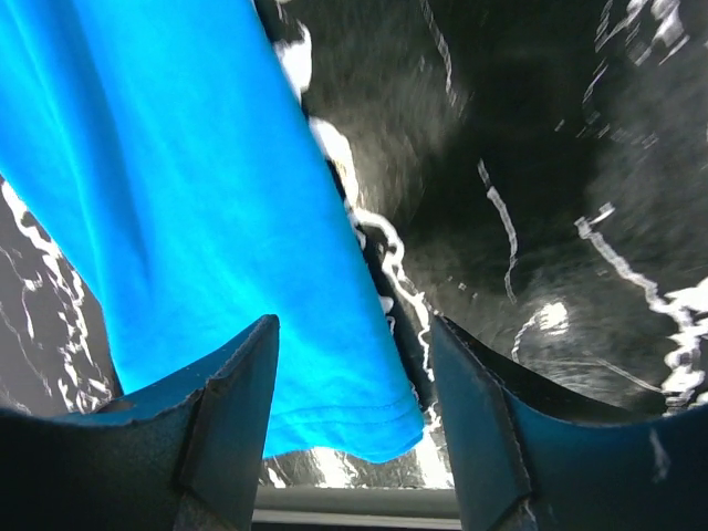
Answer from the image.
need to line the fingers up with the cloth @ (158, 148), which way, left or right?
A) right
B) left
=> B
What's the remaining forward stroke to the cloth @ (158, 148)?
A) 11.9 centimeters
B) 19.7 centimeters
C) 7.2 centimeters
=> C
